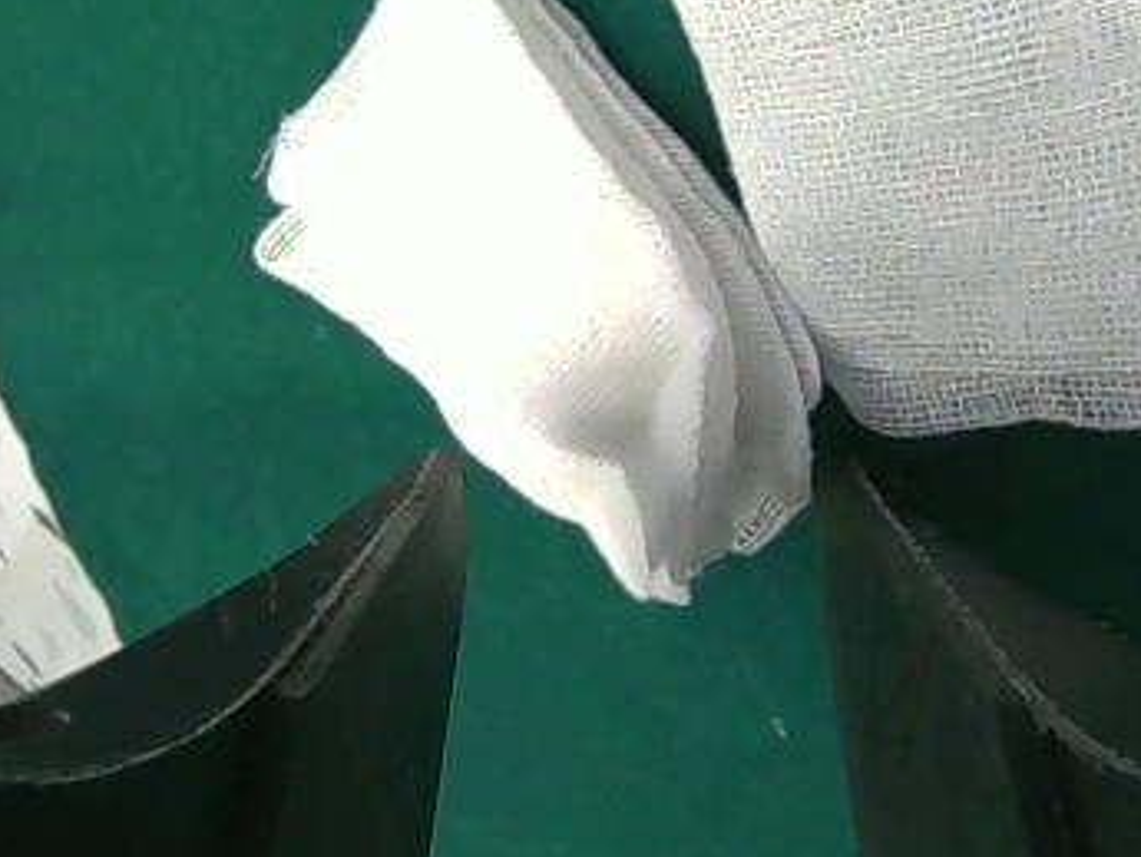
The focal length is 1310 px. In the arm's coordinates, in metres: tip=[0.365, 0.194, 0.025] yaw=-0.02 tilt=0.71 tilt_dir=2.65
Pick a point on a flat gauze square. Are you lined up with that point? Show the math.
Flat gauze square: at (957, 47)
Where the gripper would land, going straight down: (639, 484)
Error right in the picture ≈ 0.028 m
Error up in the picture ≈ 0.057 m
Picture right, in the arm's axes = (cos(yaw), sin(yaw)) = (cos(-0.02), sin(-0.02)) = (1.000, -0.020)
Picture up, in the arm's axes = (-sin(yaw), cos(yaw)) = (0.020, 1.000)
Move = error right * picture right + error up * picture up = 0.028 * (1.000, -0.020) + 0.057 * (0.020, 1.000) = (0.029, 0.056) m
New position = tip + move = (0.365, 0.194) + (0.029, 0.056) = (0.394, 0.250) m
Distance to move = sqrt(0.029^2 + 0.056^2) = 0.063 m
Lined up (within 0.02 m)? 0.063 >= 0.02, so no
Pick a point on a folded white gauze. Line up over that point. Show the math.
Folded white gauze: at (530, 292)
Where the gripper would land, going straight down: (639, 484)
Error right in the picture ≈ -0.008 m
Error up in the picture ≈ 0.025 m
Picture right, in the arm's axes = (cos(yaw), sin(yaw)) = (cos(-0.02), sin(-0.02)) = (1.000, -0.020)
Picture up, in the arm's axes = (-sin(yaw), cos(yaw)) = (0.020, 1.000)
Move = error right * picture right + error up * picture up = -0.008 * (1.000, -0.020) + 0.025 * (0.020, 1.000) = (-0.007, 0.025) m
New position = tip + move = (0.365, 0.194) + (-0.007, 0.025) = (0.358, 0.219) m
Distance to move = sqrt((-0.007)^2 + 0.025^2) = 0.026 m
Lined up already (within 0.02 m)? 0.026 >= 0.02, so no
